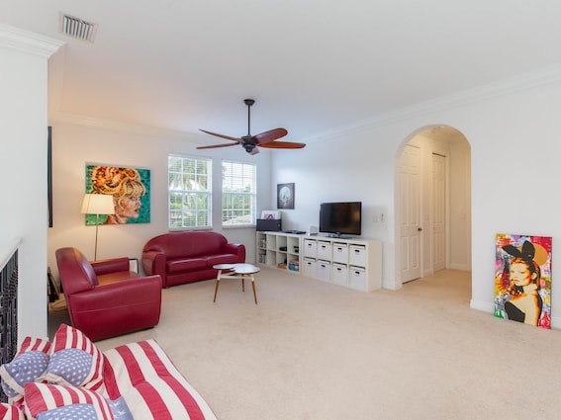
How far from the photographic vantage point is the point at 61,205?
4.43 m

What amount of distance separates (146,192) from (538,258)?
5489mm

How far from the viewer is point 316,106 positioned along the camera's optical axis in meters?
4.20

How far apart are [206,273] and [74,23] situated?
12.2ft

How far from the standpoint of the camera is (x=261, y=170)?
6.80 meters

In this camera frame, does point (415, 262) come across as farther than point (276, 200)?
No

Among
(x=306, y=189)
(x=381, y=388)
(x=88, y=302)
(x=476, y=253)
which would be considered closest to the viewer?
(x=381, y=388)

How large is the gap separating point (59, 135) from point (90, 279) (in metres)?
2.76

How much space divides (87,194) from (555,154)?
19.6 feet

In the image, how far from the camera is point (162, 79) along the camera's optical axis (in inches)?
130

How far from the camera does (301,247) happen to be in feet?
18.2

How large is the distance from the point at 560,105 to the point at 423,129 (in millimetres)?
1458

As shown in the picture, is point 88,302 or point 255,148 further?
point 255,148

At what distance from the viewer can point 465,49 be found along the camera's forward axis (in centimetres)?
276

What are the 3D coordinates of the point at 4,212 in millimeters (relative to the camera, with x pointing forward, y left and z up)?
(2364, 2211, -24)

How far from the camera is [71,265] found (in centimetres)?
281

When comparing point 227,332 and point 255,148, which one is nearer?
point 227,332

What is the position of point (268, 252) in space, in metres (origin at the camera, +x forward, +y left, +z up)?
(6.39, 0.26, -0.91)

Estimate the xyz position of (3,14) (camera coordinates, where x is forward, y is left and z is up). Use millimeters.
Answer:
(2200, 2065, 1460)

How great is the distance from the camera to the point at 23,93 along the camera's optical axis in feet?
8.05

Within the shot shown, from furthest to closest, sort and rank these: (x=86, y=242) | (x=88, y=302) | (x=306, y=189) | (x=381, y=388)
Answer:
(x=306, y=189) > (x=86, y=242) > (x=88, y=302) > (x=381, y=388)

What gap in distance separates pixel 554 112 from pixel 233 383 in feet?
13.4

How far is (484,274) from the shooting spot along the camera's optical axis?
3643 mm
